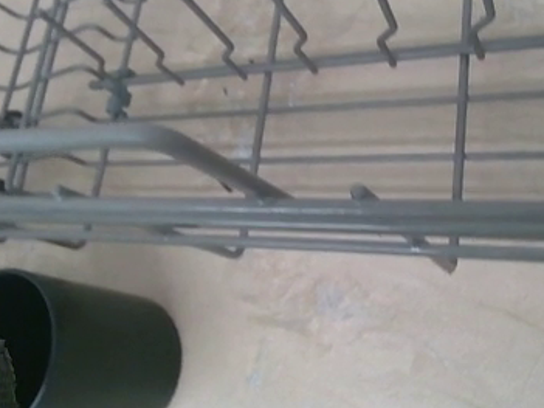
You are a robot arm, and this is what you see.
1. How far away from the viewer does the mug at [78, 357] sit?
About 281 mm
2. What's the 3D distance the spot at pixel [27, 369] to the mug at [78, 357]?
About 80 mm
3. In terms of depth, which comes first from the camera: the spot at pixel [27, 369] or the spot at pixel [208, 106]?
The spot at pixel [27, 369]
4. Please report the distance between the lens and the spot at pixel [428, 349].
About 291 mm
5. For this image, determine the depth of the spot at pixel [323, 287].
About 325 mm
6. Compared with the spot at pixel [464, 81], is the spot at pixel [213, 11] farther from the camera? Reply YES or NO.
YES
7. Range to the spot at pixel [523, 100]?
About 302 mm
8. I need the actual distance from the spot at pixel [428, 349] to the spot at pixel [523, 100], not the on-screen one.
About 134 mm
